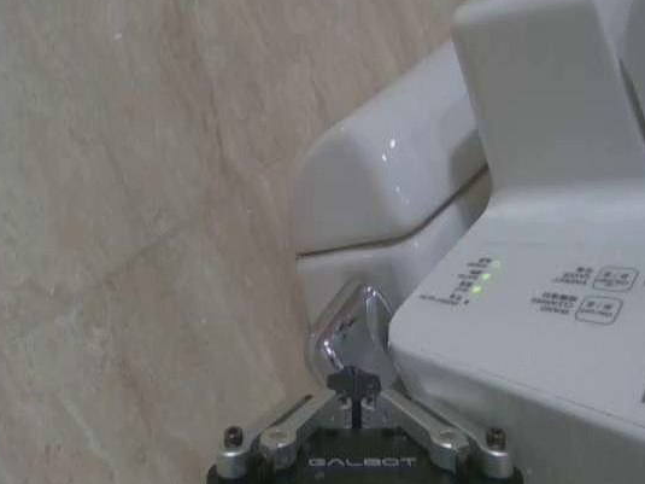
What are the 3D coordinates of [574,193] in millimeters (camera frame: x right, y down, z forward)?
(118, -17, 177)

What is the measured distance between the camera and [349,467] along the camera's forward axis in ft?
0.392

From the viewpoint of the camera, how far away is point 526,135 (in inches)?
7.44

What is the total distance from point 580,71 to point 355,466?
151 mm

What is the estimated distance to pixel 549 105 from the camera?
0.175 metres

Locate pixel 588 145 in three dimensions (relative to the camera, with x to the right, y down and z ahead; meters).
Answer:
(0.117, -0.032, 0.167)

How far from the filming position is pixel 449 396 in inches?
5.89

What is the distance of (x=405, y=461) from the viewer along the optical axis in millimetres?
122

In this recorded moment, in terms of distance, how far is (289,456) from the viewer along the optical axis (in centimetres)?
12.0

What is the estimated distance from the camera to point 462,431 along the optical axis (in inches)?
4.85

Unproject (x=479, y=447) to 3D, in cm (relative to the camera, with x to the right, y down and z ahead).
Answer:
(4.8, 4.8, 11.6)

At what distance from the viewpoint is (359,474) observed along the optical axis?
11.7cm

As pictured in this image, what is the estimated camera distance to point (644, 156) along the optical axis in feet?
0.505
